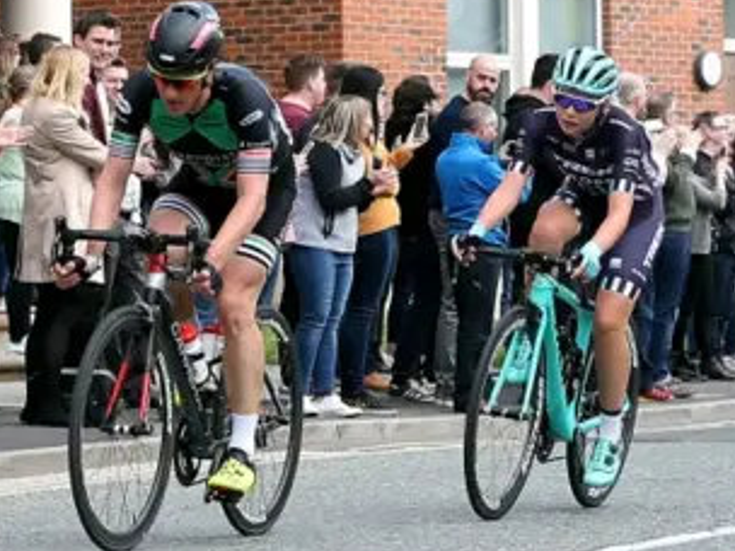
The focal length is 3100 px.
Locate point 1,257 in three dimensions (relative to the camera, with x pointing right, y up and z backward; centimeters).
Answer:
(-242, 12, -2046)

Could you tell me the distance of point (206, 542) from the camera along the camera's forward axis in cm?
1132

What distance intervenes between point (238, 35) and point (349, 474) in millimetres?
12504

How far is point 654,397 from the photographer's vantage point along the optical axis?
65.3 feet

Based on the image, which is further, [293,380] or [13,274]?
[13,274]

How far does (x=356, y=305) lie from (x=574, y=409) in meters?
5.85

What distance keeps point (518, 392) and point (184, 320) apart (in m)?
1.65

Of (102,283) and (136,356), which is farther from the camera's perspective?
(102,283)

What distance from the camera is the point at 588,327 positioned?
41.9ft

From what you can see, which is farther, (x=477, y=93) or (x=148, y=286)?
(x=477, y=93)

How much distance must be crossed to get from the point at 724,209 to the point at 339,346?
163 inches

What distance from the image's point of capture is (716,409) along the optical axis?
19.7 meters

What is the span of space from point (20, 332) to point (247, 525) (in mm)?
7119

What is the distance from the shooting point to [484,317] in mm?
18460

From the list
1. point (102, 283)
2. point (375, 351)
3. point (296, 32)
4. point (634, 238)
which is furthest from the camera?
point (296, 32)

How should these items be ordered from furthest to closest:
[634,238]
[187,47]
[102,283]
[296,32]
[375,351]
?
1. [296,32]
2. [375,351]
3. [102,283]
4. [634,238]
5. [187,47]

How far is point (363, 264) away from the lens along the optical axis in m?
18.3

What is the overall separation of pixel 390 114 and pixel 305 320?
2.46m

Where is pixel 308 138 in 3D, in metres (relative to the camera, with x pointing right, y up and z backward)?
(-0.34, 0.78, -17.64)

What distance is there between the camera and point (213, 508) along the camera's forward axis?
12706 mm

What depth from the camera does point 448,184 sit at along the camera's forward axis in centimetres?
1852

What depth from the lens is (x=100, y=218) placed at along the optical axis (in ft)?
36.7

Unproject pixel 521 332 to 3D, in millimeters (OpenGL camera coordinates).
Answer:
(608, -225, -12308)
